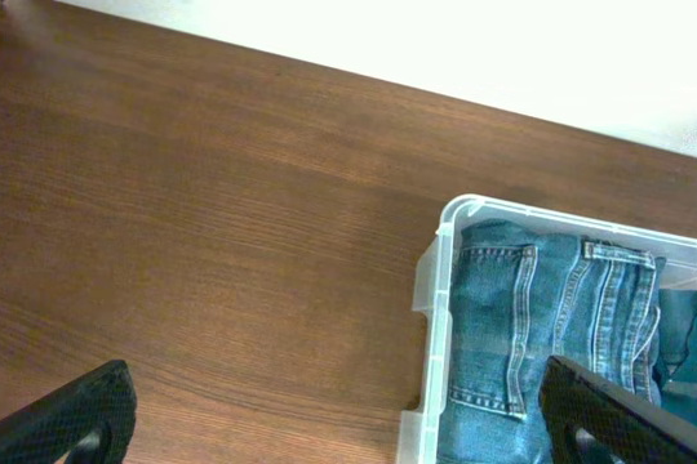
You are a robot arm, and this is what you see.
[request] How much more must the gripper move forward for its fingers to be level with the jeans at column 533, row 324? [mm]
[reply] Approximately 214 mm.
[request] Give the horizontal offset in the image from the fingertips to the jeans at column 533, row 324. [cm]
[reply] It's 16.4 cm to the right.
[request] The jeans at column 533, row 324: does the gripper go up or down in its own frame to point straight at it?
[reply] Shift down.
